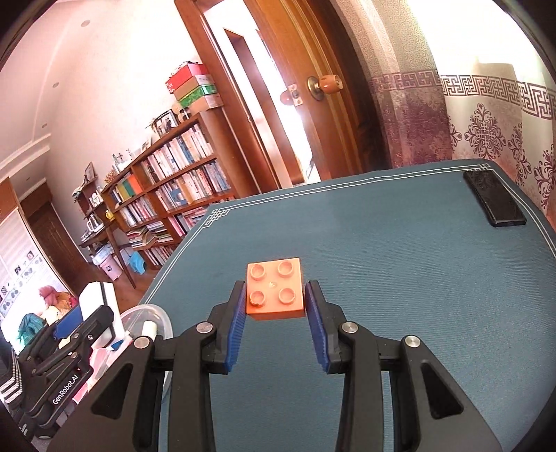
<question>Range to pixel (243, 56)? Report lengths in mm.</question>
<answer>Pixel (243, 56) sits about 1410 mm away.</answer>
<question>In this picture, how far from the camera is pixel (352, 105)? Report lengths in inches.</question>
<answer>That's 24.3 in.</answer>
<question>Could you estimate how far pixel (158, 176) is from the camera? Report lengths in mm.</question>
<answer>About 1431 mm from the camera.</answer>
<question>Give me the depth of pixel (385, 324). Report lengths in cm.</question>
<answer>Close to 17.5 cm.</answer>
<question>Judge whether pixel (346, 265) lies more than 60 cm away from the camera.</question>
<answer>No</answer>
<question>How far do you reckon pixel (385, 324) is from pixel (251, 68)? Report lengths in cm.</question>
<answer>Straight line: 211.1 cm.</answer>
